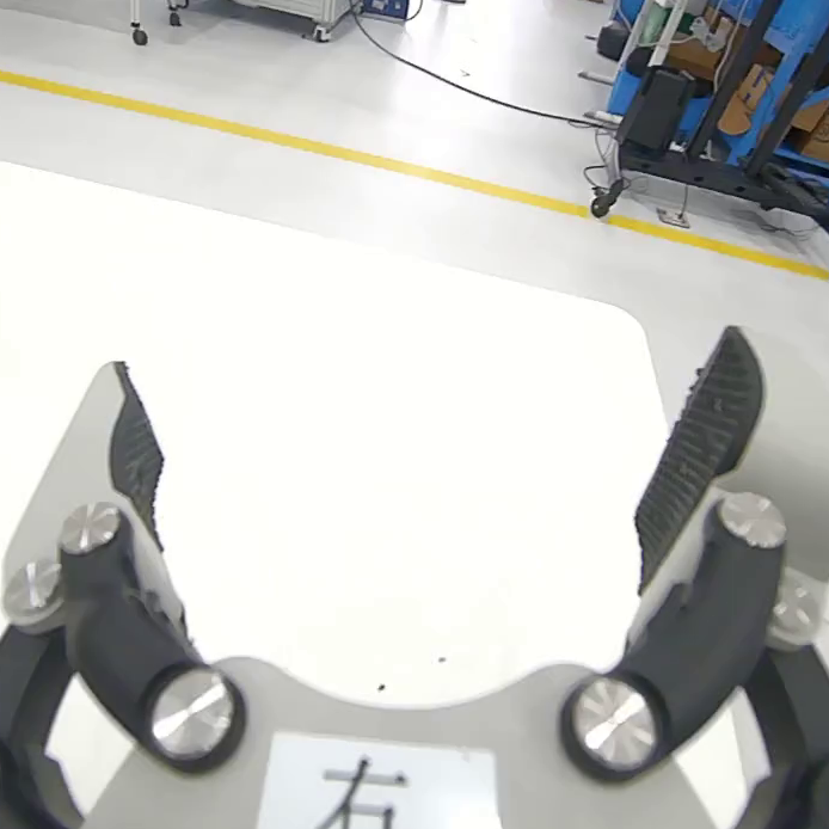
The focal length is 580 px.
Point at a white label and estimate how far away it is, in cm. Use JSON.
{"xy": [350, 811], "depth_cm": 5.0}
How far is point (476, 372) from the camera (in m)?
0.417
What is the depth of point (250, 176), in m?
1.876
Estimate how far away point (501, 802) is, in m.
0.050
